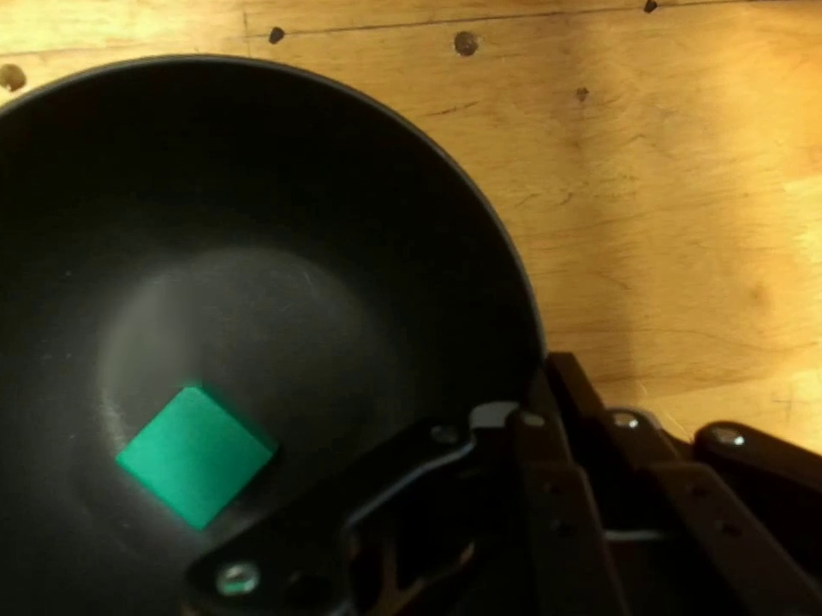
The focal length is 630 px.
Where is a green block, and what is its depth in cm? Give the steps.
Pixel: (198, 457)
Opposite edges: (154, 417), (241, 491)
Apparent size = √((241 − 154)² + (491 − 417)²) = 114 px
Real size ≈ 3.7 cm
Depth = focal length × real size / apparent size = 630 × 3.7 / 114 = 20.4 cm
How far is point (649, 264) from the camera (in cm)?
24.3
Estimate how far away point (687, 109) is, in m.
0.250
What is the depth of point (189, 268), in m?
0.207
